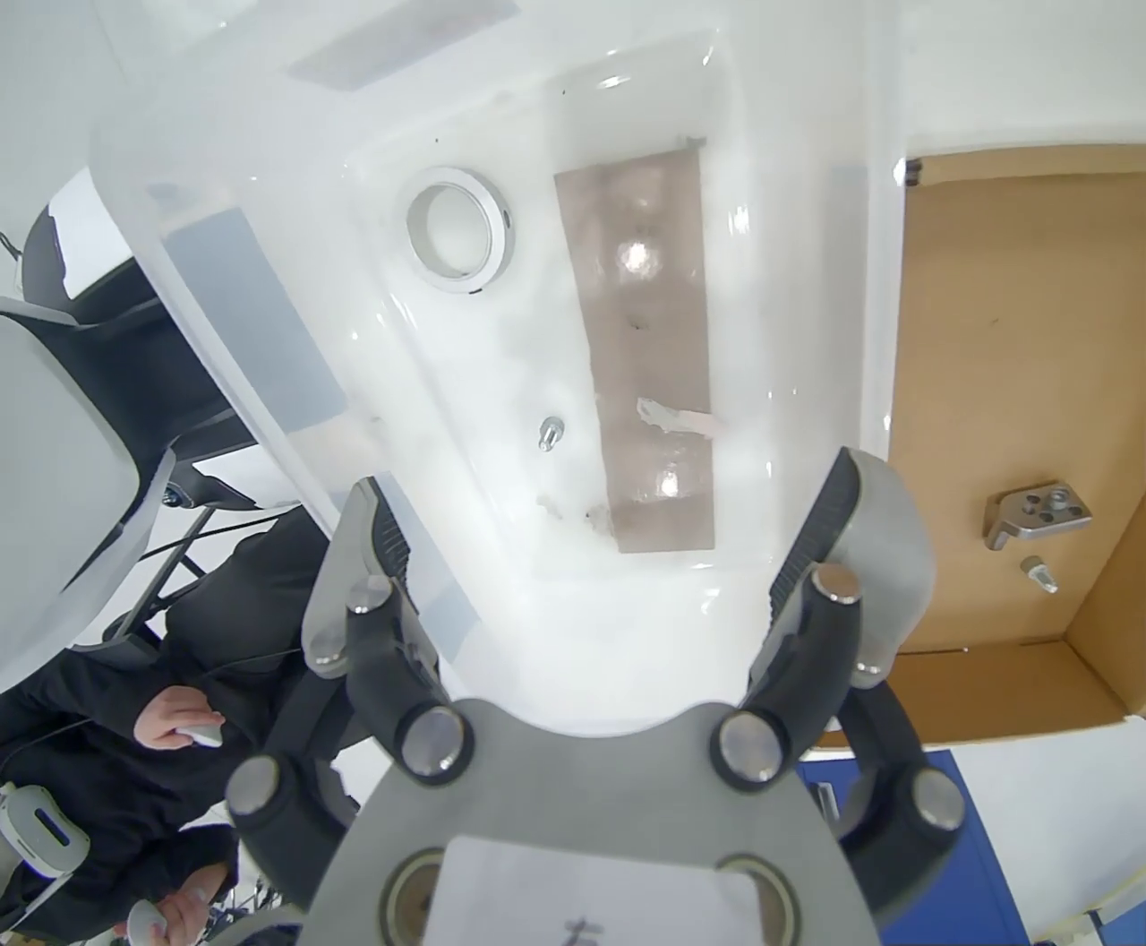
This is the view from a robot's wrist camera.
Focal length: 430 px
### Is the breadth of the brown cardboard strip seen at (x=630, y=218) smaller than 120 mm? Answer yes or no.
Yes.

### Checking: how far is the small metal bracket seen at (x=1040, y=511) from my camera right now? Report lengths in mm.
Approximately 218 mm.

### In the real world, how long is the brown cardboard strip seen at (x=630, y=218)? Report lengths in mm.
Approximately 211 mm.

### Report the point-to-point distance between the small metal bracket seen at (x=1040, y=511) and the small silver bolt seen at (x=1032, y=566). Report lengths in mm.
Approximately 59 mm.

